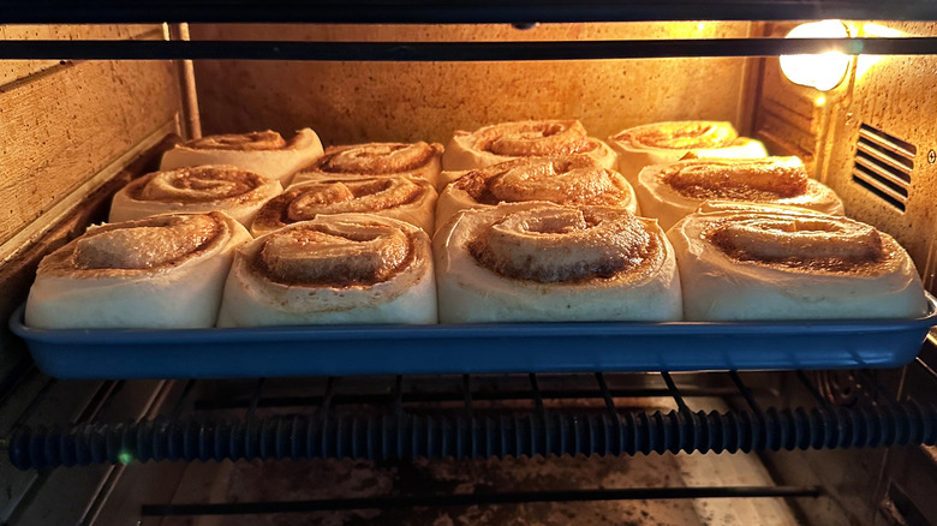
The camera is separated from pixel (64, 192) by 46 cm.
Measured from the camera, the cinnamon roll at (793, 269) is 39 cm away.
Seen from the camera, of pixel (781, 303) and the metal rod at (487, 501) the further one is the metal rod at (487, 501).
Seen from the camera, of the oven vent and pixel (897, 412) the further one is the oven vent.
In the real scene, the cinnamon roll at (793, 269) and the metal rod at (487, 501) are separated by 17 cm, point to point.
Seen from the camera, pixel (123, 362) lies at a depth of 38 cm.
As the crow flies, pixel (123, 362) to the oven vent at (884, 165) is 35 cm.
